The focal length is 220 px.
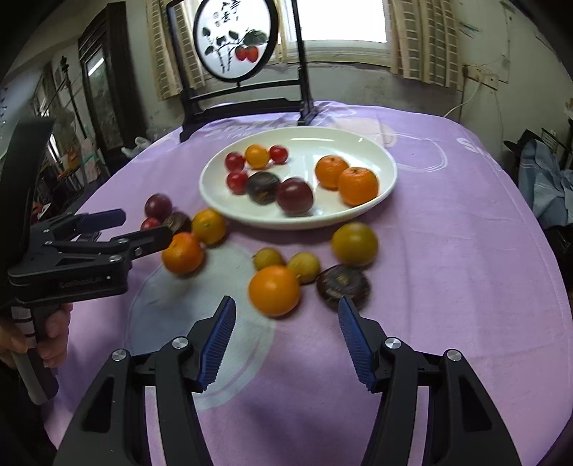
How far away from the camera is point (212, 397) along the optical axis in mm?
125

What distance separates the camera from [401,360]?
0.208 ft

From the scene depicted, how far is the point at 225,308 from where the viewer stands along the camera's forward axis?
10.3cm

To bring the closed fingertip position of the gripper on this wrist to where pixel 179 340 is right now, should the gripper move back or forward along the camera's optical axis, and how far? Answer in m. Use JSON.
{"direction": "back", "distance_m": 0.056}

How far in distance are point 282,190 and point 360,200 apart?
0.266 ft

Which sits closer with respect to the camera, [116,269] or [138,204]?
[116,269]

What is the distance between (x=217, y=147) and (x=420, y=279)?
0.425 metres

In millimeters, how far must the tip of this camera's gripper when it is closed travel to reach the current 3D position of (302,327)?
41

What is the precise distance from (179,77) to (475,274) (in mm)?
748

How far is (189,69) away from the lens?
83.7cm

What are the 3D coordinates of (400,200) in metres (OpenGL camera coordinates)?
(0.136, 0.053, -0.239)

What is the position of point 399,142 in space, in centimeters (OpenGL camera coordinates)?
(20.5, 18.7, -33.7)

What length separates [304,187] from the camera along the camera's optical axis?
213 mm

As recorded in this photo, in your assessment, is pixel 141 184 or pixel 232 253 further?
pixel 141 184

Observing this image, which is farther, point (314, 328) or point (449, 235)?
point (449, 235)

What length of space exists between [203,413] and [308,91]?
0.572 metres

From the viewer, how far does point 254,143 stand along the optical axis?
0.343 m

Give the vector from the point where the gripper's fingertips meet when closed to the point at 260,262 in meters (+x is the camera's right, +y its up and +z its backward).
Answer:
(-0.023, 0.021, -0.051)

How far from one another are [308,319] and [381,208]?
0.153m

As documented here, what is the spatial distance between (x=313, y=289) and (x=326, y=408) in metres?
0.095

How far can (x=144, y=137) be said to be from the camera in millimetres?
1266

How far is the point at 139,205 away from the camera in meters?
0.312

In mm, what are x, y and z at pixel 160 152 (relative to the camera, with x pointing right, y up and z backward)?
(-329, 239, -468)

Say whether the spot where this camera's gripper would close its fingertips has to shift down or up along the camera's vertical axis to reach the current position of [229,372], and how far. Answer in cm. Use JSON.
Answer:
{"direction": "down", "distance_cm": 5.8}

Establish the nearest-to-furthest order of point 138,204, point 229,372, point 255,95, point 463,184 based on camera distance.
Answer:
1. point 229,372
2. point 463,184
3. point 138,204
4. point 255,95

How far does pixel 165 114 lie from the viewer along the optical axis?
119.7 cm

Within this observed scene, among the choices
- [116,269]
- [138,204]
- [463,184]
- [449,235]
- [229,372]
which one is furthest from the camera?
[138,204]
